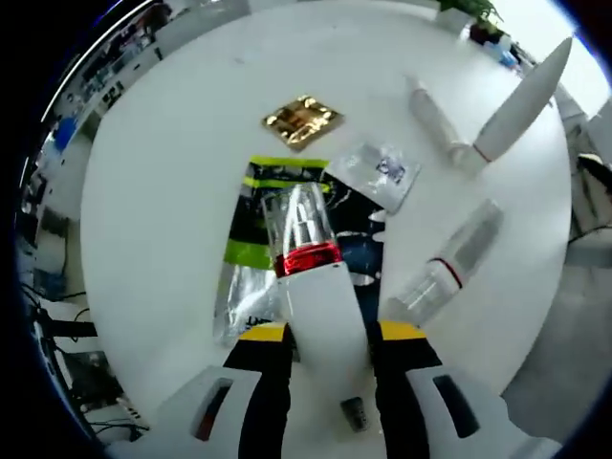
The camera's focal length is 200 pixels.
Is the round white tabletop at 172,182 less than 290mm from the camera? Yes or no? yes
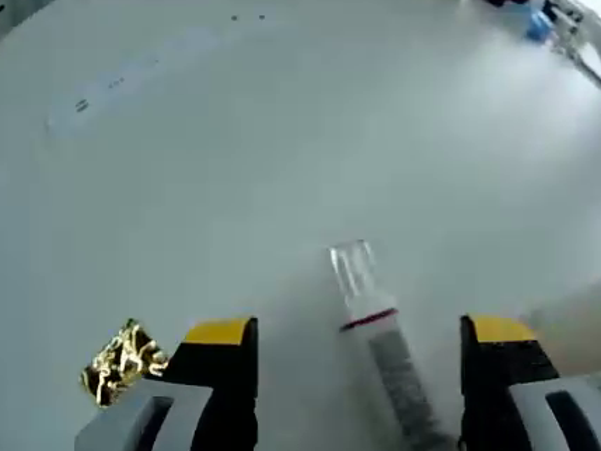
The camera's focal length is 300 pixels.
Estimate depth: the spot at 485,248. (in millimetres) 184mm
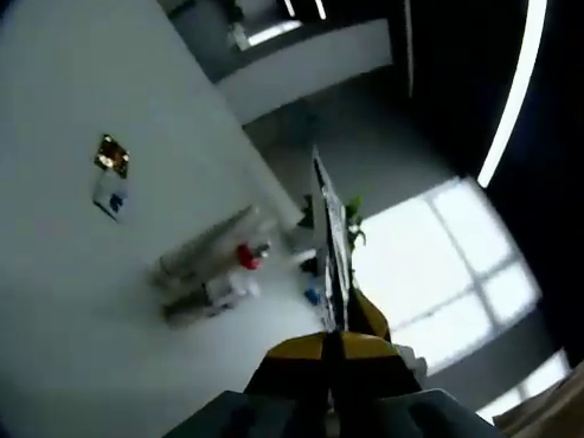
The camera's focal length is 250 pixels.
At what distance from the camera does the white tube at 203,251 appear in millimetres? 272mm
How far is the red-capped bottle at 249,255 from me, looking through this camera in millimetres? 309mm
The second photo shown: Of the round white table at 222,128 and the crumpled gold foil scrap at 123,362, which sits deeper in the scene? the round white table
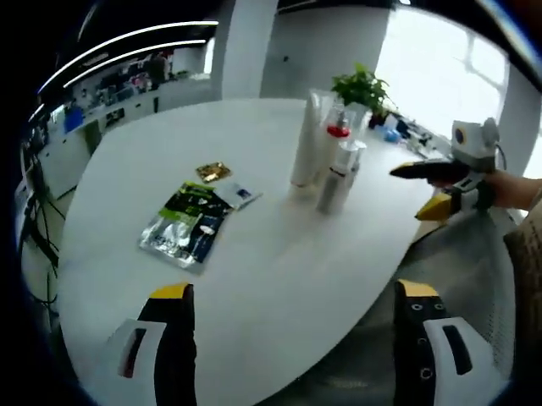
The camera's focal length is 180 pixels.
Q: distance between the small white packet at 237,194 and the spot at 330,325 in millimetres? 242mm
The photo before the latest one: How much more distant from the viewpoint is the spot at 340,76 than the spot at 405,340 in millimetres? 733mm
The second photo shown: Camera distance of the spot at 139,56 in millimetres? 245mm
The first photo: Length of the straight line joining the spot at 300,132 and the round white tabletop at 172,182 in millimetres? 146mm
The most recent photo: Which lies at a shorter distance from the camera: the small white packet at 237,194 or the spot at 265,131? the small white packet at 237,194
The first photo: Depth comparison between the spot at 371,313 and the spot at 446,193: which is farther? the spot at 446,193
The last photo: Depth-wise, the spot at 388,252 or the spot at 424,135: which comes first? the spot at 388,252
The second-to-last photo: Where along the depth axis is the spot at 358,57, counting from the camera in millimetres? 2422mm
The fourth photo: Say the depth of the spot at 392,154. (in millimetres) 647mm
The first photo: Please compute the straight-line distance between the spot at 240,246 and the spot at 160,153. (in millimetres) 191mm
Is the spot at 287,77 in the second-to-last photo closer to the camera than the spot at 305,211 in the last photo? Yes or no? no
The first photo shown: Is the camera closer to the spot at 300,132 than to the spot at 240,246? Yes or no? no
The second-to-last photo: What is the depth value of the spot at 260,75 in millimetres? 2421mm
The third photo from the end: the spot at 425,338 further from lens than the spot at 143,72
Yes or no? no
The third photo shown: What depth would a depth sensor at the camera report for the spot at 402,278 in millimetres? 2138mm
